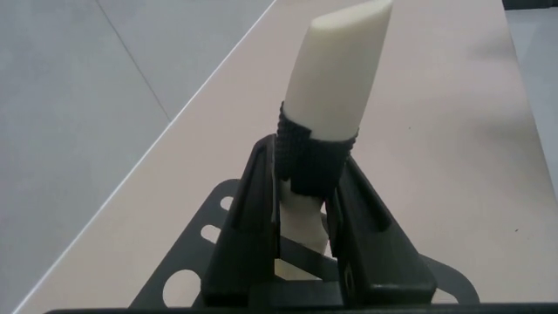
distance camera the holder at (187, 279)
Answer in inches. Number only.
4.9
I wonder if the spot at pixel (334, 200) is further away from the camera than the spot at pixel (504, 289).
nope
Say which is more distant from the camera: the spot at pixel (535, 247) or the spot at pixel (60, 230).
spot at pixel (60, 230)
